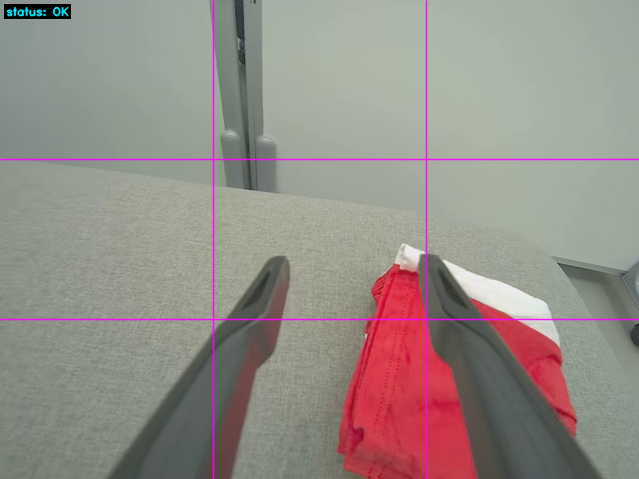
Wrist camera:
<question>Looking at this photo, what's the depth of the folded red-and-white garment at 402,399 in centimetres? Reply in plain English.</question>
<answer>I'd estimate 18.0cm.</answer>
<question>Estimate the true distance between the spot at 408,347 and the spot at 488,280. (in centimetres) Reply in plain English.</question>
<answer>Roughly 7.8cm.</answer>
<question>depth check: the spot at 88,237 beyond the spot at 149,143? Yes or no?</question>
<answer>No.</answer>
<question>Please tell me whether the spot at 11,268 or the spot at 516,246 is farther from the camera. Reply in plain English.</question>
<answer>My answer is the spot at 516,246.</answer>
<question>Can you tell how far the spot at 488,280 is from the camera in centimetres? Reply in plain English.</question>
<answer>22.4cm or so.</answer>
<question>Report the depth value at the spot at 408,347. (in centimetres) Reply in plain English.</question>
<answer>About 20.1cm from the camera.</answer>
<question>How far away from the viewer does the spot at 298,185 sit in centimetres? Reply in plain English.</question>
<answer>The spot at 298,185 sits about 76.1cm away.</answer>
